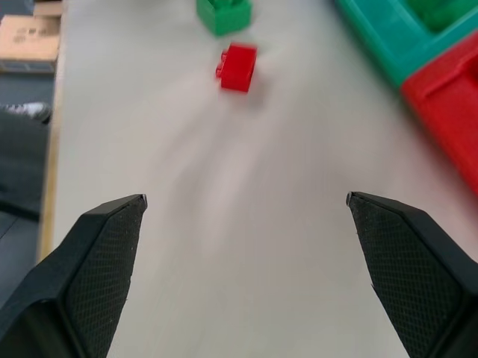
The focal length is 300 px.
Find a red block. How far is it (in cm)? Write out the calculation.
Position in the image: (234, 70)
Edges: (231, 89), (240, 44)
Size in pixels = sqrt((240 - 231)^2 + (89 - 44)^2) = 46 px
Physical size ≈ 3.0 cm
Distance from the camera = focal length * physical size / size in pixels = 300 * 3.0 / 46 = 19.6 cm
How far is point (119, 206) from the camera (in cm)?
8.2
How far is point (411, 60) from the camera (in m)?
0.17
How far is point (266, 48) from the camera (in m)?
0.21
